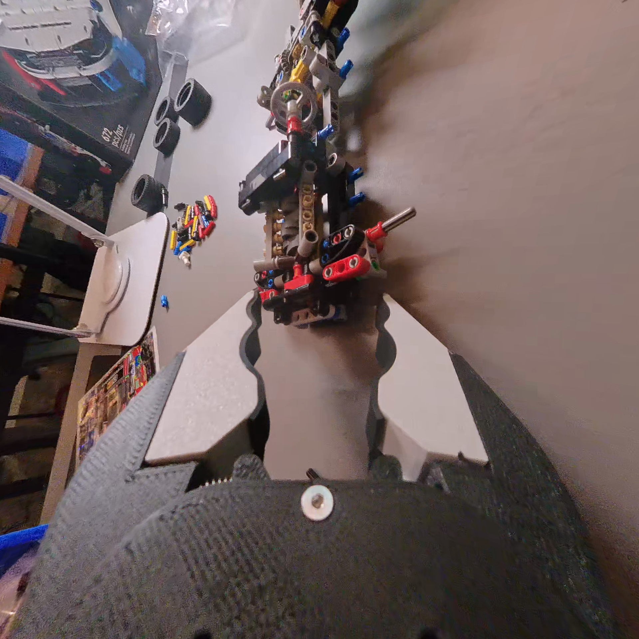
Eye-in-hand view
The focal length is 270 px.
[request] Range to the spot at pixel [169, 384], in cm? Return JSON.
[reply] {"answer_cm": 7.9}
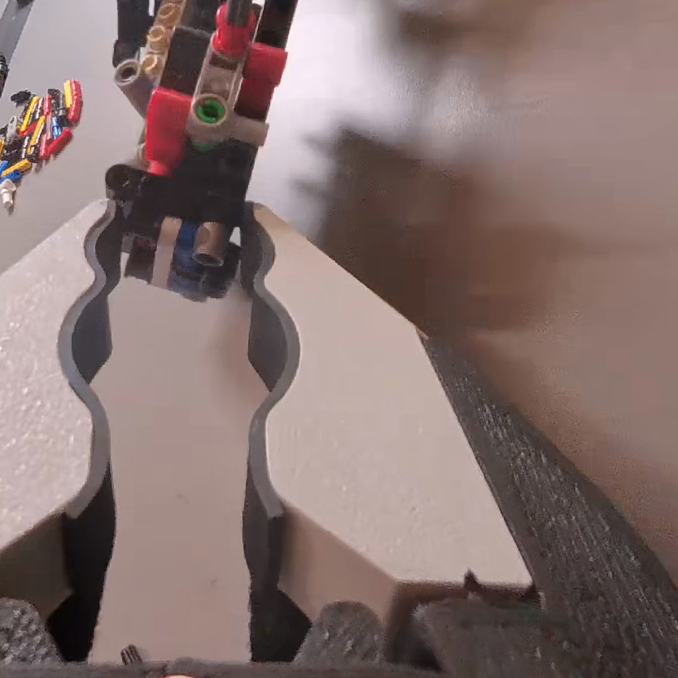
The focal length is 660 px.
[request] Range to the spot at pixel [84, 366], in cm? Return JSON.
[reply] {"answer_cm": 9.7}
